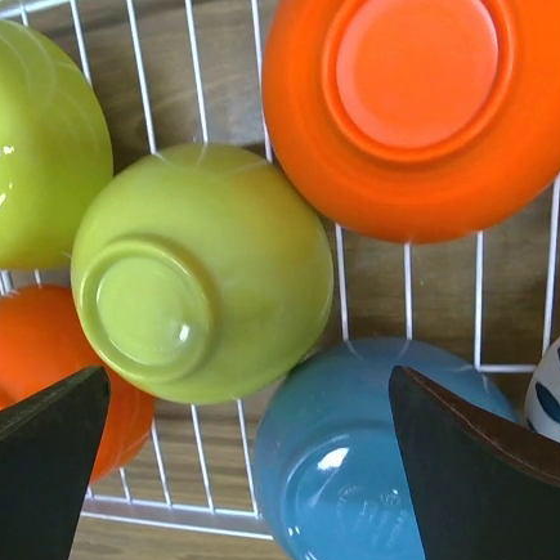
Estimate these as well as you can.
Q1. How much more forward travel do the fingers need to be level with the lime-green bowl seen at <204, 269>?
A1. Looks like 37 millimeters.

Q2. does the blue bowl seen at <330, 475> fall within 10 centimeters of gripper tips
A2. yes

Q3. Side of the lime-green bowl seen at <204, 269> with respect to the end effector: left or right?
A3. Left for the lime-green bowl seen at <204, 269>.

